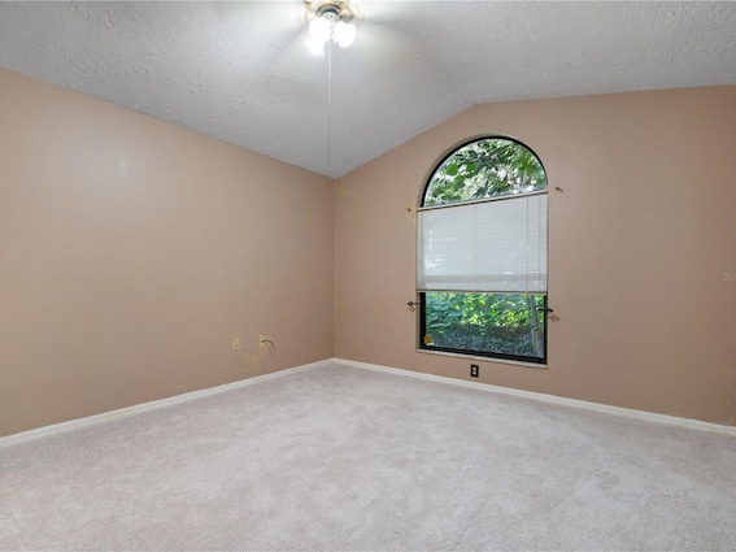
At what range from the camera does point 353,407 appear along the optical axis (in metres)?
3.00

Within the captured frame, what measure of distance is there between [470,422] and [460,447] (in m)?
0.45

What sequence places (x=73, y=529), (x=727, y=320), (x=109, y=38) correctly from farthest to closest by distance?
1. (x=727, y=320)
2. (x=109, y=38)
3. (x=73, y=529)

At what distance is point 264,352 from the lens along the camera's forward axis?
380 cm

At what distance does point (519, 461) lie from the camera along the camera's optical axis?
2148 millimetres

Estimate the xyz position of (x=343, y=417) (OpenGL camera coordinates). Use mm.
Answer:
(-186, -1043, -2766)

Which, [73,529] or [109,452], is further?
[109,452]

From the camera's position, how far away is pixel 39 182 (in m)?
2.36

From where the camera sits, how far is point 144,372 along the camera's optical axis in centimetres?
287

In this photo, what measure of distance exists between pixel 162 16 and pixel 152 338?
2202 millimetres

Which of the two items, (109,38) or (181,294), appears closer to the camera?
(109,38)

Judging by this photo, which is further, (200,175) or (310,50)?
(200,175)

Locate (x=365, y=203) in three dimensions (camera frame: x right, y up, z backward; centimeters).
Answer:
(-4, 85, -442)

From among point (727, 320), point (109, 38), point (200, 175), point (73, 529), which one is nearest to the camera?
point (73, 529)

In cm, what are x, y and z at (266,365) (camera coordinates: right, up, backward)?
(-104, -92, -382)

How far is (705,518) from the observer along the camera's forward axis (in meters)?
1.67

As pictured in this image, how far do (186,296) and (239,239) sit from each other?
0.75 meters

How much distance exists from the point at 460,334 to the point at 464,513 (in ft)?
7.61

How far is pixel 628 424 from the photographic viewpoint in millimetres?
2778

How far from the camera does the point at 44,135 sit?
2.38 meters

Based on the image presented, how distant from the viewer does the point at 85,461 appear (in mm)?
2021

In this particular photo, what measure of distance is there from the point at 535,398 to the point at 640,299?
1.14 metres

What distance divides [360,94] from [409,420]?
2.57 meters
